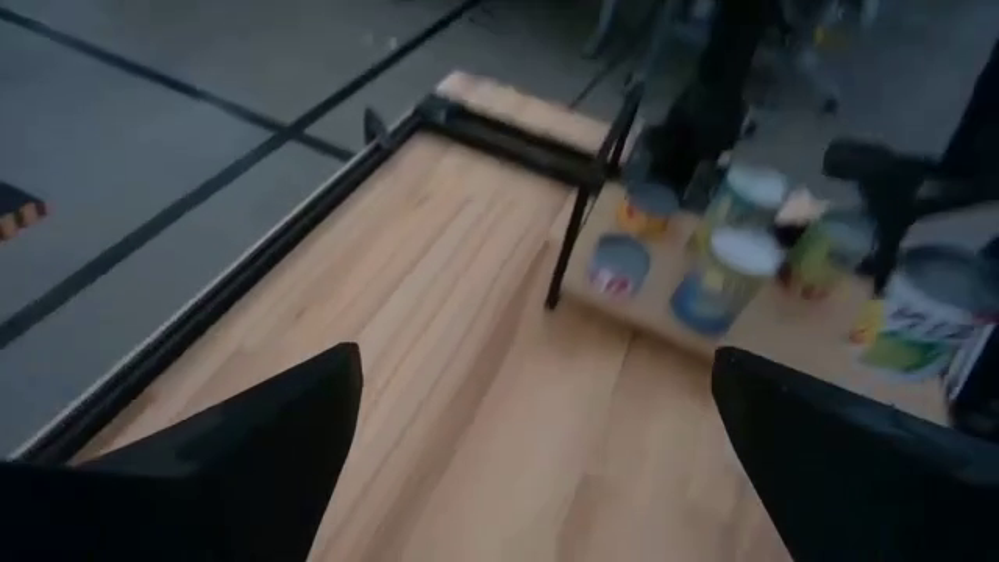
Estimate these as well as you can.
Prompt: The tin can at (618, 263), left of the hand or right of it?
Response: Right, that's it.

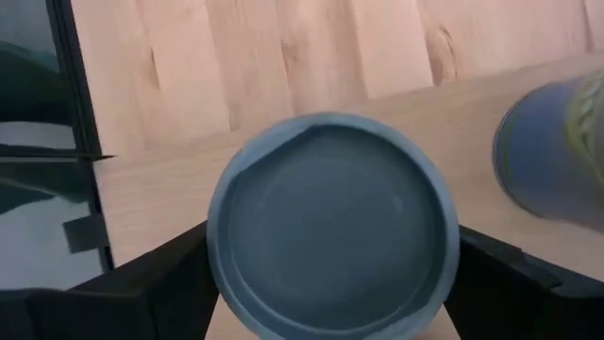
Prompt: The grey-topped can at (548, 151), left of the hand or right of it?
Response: Right, that's it.

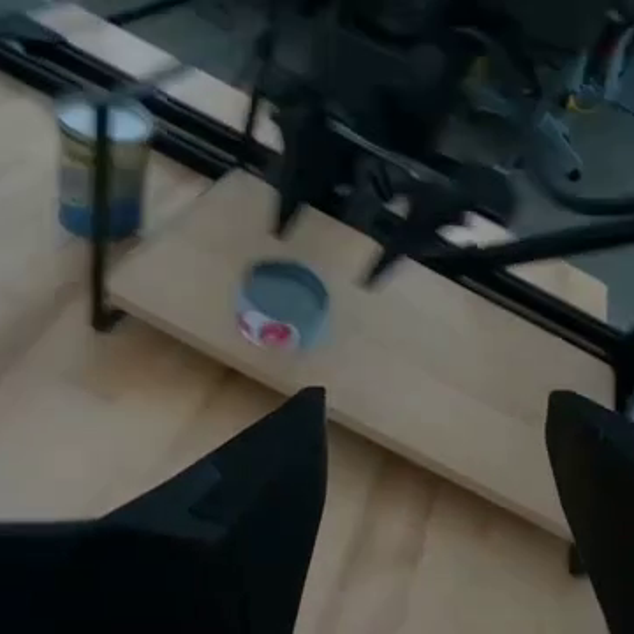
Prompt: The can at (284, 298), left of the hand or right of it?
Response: Left, that's it.

